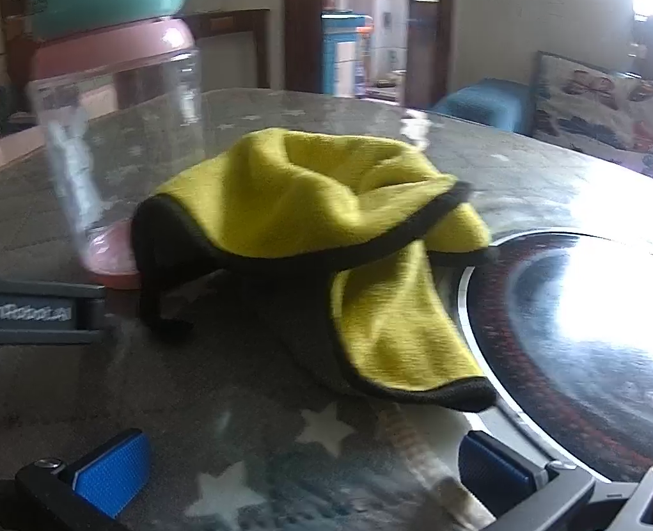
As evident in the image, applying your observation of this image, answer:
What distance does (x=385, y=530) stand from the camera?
12.4 cm

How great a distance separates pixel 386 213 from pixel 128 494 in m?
0.125

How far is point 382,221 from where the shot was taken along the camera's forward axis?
0.168 m

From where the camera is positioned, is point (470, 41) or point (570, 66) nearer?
point (570, 66)

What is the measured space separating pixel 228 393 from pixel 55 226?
216 mm

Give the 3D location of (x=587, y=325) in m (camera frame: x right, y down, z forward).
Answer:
(0.134, 0.027, 0.217)

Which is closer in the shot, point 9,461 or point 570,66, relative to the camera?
point 9,461

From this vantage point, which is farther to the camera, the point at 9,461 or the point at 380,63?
the point at 380,63

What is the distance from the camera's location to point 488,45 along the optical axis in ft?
5.968

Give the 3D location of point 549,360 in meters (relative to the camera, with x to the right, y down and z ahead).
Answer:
(0.100, 0.040, 0.194)

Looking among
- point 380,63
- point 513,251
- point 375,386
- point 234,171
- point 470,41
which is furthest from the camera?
point 380,63

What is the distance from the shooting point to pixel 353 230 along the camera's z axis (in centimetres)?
16.4

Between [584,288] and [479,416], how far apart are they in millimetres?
129

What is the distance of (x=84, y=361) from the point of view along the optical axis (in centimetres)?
18.1

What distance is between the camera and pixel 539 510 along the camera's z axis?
0.068 meters

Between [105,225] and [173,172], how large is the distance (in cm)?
4.1

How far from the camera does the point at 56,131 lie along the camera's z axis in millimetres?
180

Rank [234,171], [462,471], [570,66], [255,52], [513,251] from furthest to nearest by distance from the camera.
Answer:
1. [255,52]
2. [570,66]
3. [513,251]
4. [234,171]
5. [462,471]

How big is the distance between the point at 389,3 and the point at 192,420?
14.532ft

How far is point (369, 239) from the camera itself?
16.4cm

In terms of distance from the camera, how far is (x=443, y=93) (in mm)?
2042

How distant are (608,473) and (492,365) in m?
0.069

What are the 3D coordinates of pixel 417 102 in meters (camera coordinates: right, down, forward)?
(0.544, -0.980, 2.715)
